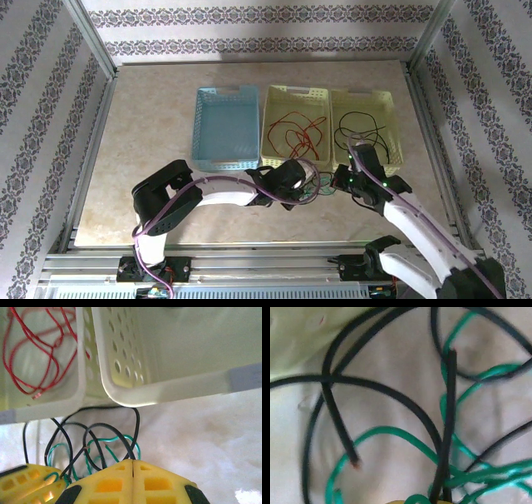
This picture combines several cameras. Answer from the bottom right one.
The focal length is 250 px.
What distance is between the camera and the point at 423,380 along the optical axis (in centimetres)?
11.5

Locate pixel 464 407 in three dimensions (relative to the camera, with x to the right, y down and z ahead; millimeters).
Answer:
(29, 1, 112)

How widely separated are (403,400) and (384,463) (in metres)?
0.029

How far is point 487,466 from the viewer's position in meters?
0.106

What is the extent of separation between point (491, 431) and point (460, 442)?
0.051ft

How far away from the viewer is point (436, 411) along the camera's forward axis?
0.367 ft

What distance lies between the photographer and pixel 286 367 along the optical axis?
0.377 feet

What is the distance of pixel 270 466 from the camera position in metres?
0.106

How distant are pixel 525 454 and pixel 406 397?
6.0 cm

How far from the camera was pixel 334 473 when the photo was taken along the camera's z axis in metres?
0.105

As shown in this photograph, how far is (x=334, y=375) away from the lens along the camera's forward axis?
111mm

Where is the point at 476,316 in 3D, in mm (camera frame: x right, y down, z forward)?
(37, -43, 122)

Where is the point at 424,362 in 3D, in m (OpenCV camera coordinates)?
(0.011, -0.020, 0.117)

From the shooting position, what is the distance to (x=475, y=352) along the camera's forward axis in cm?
11.8

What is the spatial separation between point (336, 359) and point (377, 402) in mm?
27

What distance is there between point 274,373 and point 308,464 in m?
0.043

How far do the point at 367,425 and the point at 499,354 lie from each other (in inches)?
2.77

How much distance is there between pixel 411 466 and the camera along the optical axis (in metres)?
0.107
